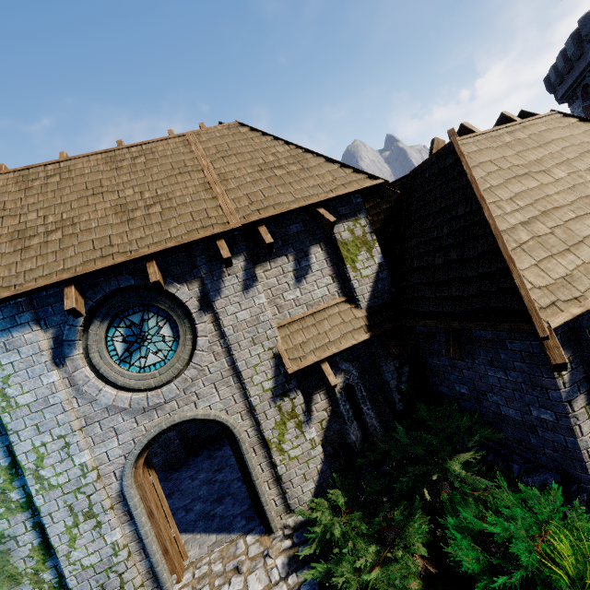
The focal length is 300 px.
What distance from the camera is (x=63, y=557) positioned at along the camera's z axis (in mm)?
4961

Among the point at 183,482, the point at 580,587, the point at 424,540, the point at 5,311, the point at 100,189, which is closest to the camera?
the point at 580,587

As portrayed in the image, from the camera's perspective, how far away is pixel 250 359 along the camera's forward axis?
591cm

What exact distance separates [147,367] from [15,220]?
380 centimetres

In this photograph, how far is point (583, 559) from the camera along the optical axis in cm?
347

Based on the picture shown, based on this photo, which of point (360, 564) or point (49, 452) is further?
point (49, 452)

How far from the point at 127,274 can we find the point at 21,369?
2278 mm

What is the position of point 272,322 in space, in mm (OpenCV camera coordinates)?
(-465, 560, 6074)

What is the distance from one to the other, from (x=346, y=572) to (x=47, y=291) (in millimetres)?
6637

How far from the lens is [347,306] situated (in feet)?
21.7

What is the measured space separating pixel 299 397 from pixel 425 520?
2843 millimetres

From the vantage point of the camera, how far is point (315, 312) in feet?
21.4

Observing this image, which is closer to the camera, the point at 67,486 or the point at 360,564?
the point at 360,564

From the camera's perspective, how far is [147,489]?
553 centimetres

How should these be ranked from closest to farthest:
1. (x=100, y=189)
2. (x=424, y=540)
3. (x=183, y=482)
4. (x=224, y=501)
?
(x=424, y=540), (x=100, y=189), (x=224, y=501), (x=183, y=482)

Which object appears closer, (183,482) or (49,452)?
(49,452)

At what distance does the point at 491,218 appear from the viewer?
15.1 feet

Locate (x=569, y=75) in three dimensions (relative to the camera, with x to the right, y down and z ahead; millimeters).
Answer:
(24738, -19832, 26609)

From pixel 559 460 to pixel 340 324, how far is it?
4088 millimetres

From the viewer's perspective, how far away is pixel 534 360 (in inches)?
172

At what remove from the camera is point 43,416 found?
502 cm

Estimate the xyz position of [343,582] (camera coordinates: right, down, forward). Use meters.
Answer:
(0.72, 4.28, 4.39)

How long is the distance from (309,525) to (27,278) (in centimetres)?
677
